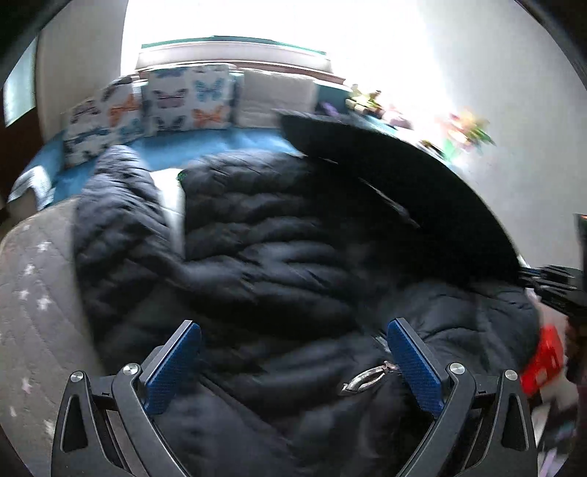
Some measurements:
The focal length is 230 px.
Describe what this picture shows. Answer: A gripper's two black fingers with blue parts are in front of a dark, crumpled garment being held up in a room with a cushioned seat and a patterned grey surface behind it.
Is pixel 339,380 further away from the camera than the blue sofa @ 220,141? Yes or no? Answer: no
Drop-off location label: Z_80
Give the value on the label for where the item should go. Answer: Z_80
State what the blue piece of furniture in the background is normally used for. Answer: Sitting or lounging
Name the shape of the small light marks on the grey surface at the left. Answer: Star-shaped
